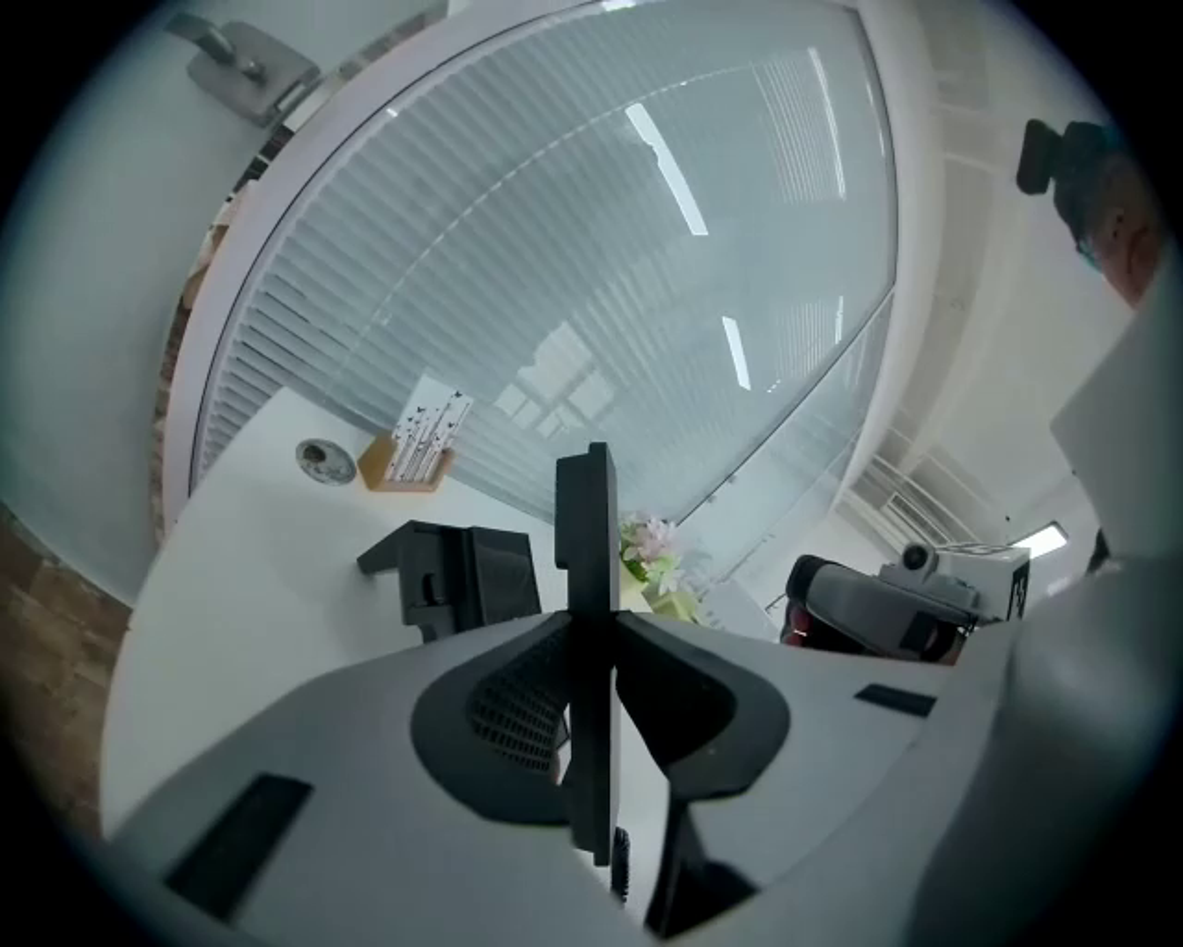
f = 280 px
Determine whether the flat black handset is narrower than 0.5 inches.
No
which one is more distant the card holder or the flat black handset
I think the card holder.
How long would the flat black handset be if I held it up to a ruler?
Looks like 3 inches.
